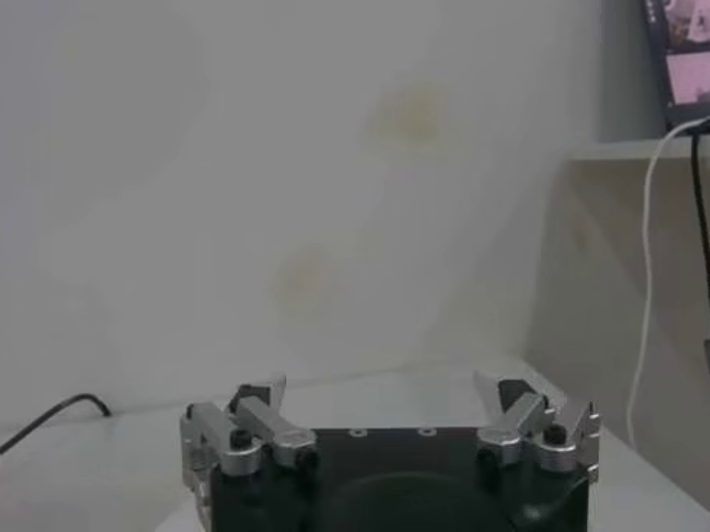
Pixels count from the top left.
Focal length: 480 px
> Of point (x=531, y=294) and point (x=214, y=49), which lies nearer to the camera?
Point (x=214, y=49)
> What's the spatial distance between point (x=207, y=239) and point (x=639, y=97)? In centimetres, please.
Approx. 56.8 cm
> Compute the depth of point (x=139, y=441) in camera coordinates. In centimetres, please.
Approx. 51.7 cm
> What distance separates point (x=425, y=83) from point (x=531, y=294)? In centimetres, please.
Approx. 30.3 cm
